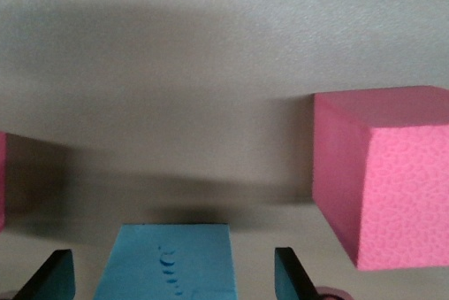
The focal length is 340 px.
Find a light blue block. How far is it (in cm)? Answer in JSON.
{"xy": [166, 284], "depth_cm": 15.1}
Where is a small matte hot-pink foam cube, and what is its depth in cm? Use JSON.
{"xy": [396, 149], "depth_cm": 11.8}
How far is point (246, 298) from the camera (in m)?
0.210
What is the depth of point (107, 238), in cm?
19.8
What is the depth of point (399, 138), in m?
0.117
